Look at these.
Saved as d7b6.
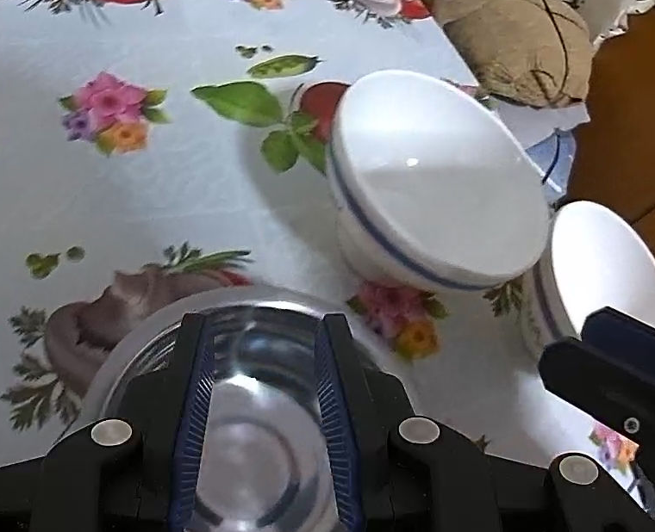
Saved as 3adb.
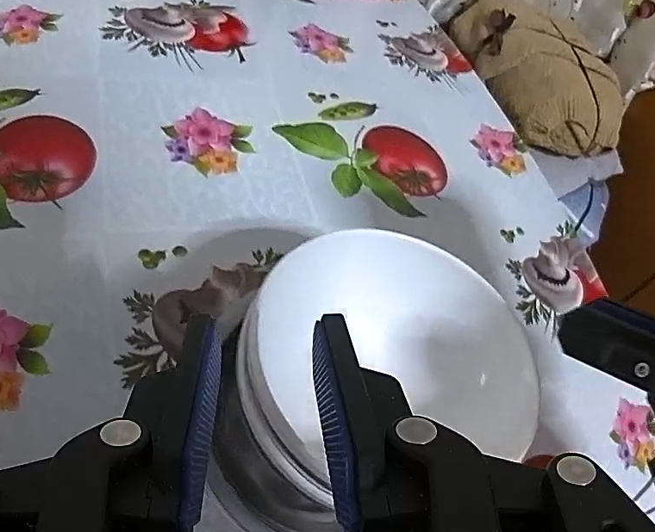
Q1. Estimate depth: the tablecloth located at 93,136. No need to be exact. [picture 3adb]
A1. 0.28 metres

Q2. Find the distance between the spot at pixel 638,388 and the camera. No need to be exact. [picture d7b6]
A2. 0.13 metres

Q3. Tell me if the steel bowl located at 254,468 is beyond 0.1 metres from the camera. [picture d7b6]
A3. yes

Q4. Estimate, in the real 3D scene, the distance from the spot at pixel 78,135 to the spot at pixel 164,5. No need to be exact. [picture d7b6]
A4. 0.12 metres

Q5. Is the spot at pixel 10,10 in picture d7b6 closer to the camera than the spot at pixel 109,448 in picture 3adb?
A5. no

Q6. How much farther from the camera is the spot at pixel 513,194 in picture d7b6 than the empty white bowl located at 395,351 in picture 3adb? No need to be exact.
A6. 0.06 metres

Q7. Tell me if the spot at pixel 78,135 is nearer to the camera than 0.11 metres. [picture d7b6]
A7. no

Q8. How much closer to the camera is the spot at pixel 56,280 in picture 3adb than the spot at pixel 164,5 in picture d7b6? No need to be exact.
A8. 0.07 metres

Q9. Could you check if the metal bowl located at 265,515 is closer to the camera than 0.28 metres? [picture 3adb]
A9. yes

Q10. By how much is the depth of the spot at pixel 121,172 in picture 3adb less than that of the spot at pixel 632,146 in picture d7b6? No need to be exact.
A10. 0.60 metres

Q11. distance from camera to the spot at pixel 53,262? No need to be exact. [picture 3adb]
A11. 0.24 metres

